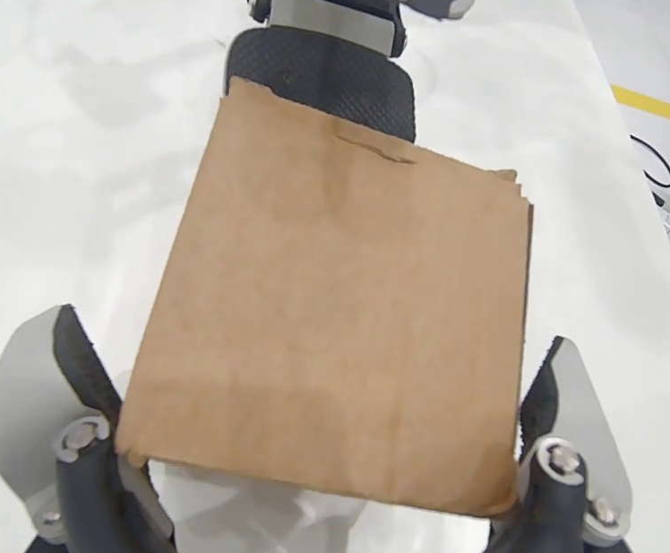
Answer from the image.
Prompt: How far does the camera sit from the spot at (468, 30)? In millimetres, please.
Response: 347 millimetres

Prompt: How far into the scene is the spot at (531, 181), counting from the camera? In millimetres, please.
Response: 275 millimetres

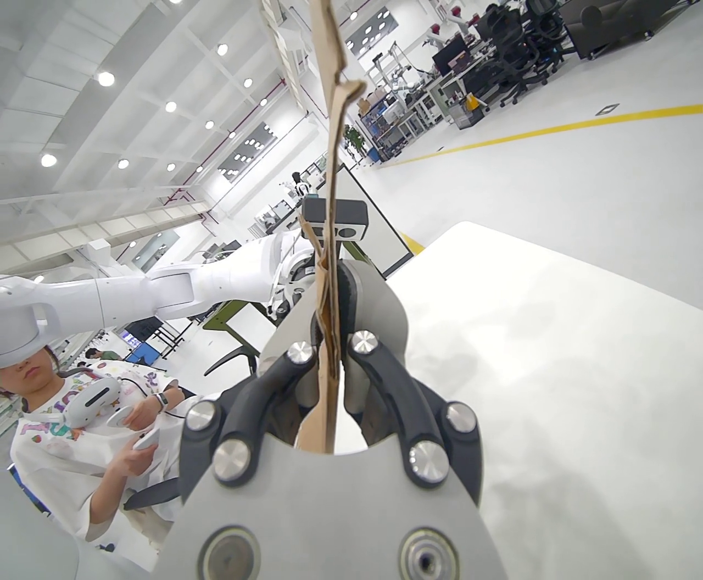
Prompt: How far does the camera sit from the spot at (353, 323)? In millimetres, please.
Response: 100 millimetres

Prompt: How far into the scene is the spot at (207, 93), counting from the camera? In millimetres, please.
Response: 4796 millimetres

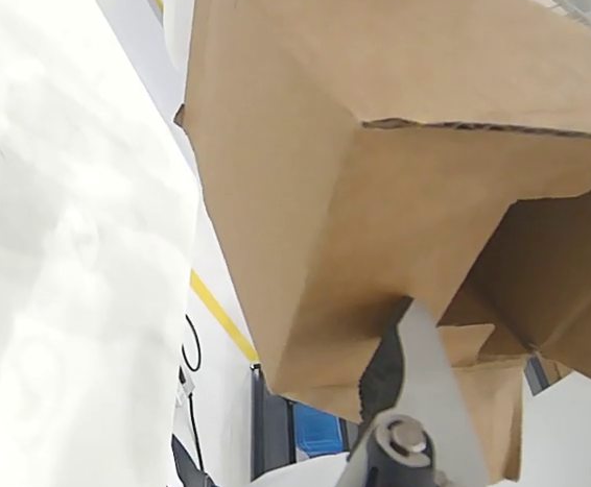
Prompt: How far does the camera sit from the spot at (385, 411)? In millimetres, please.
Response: 97 millimetres

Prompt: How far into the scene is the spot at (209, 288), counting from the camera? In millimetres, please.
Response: 2215 millimetres

